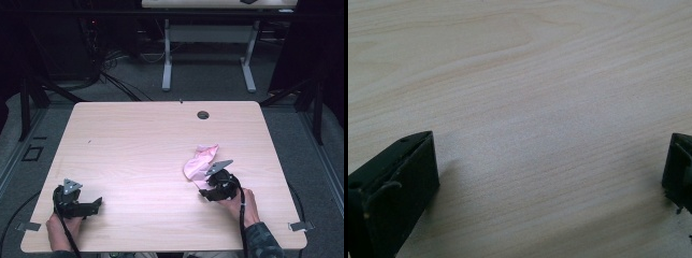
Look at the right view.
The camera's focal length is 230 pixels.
What's the distance from my viewpoint to the pale wood-grain bench near (532, 69)? Tell me briefly.
=> Around 12.8 centimeters.
Find the depth of the spot at pixel (366, 114). Tell me briefly.
=> I'd estimate 12.1 centimeters.
How far into the scene is the spot at pixel (594, 139), counting from the camera? Tell me briefly.
=> Its depth is about 11.1 centimeters.
Determine whether the spot at pixel (358, 13) or the spot at pixel (634, 192) is closer to the camera. Tell me briefly.
=> That would be the spot at pixel (634, 192).
What's the distance to the spot at pixel (536, 52) from the camera position? Tell me briefly.
=> Close to 13.2 centimeters.
Which object lies further away from the lens, the spot at pixel (377, 12) or the spot at pixel (461, 97)? Tell me briefly.
=> The spot at pixel (377, 12) is further away.
What's the length of the vector from the pale wood-grain bench near (532, 69) to the spot at pixel (358, 13)? Tell me briefly.
=> Best guess: 11.9 centimeters.
